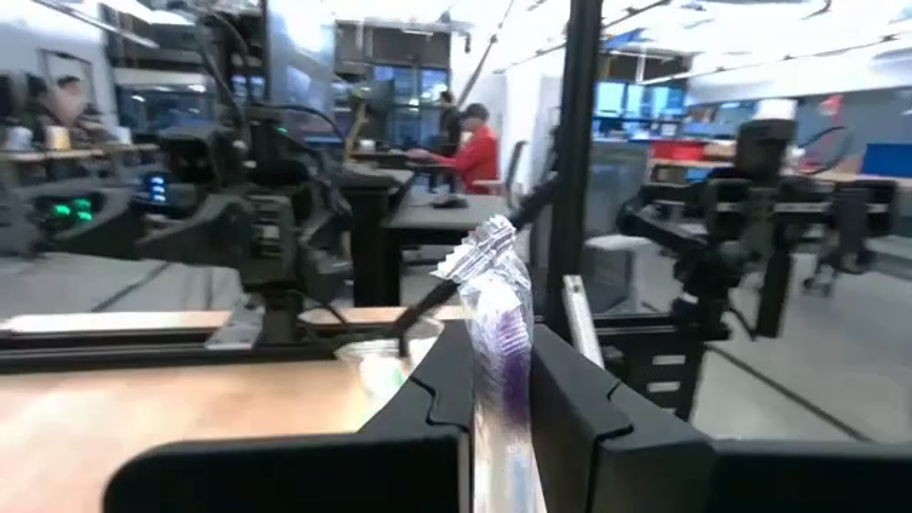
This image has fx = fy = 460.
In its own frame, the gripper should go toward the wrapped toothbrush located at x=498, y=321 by 0.002 meters left and 0.007 meters up.
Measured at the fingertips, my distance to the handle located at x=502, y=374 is 0.016 meters.
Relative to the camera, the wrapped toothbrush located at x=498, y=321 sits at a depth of 0.103 meters.
